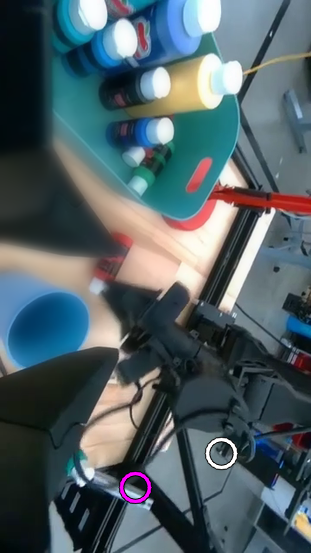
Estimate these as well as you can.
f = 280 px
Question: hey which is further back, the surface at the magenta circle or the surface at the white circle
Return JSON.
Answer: {"result": "surface at the white circle"}

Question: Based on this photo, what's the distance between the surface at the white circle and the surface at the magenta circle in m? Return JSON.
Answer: {"result_m": 3.64}

